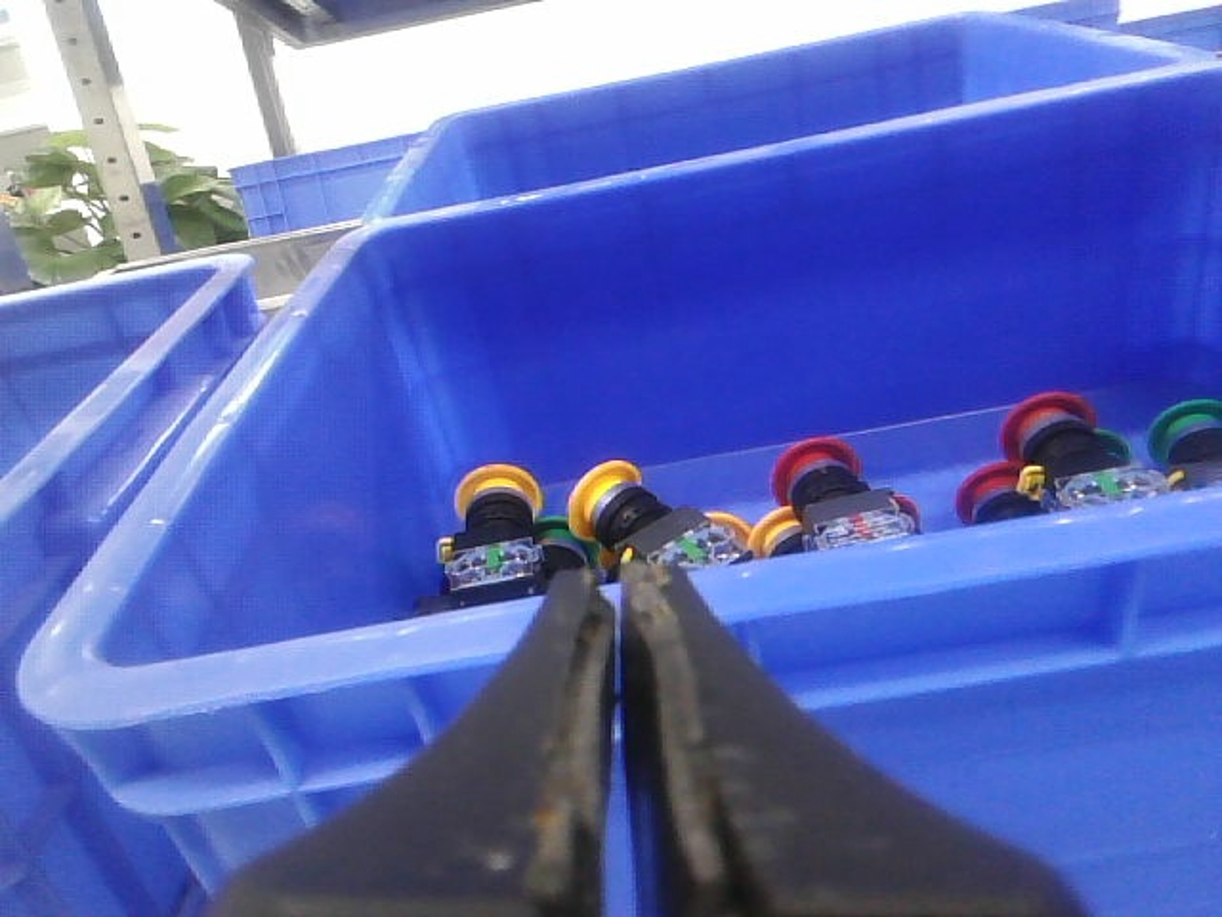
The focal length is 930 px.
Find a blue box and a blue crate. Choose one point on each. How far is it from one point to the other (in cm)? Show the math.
Blue box: pixel (842, 86), depth: about 73.6 cm
Blue crate: pixel (73, 449), depth: about 28.8 cm
Gap in the image plane: about 43.6 cm
Depth gap = 73.6 - 28.8 = 44.8 cm
Total distance = sqrt(gap in the image plane^2 + depth gap^2) = sqrt(43.6^2 + 44.8^2) = 62.5 cm
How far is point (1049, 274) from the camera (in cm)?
46.9
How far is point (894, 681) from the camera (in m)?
0.180
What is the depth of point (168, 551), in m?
0.230
